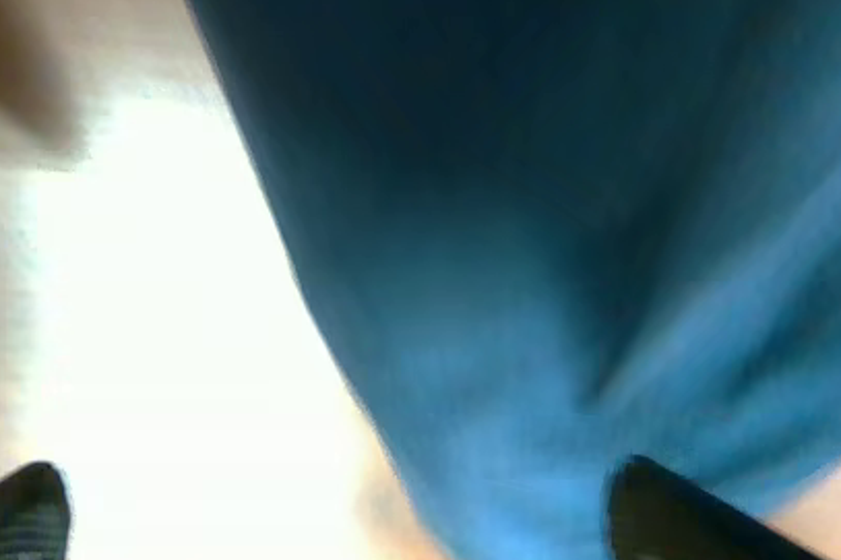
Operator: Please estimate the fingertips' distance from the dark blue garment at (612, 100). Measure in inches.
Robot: 4.2 in
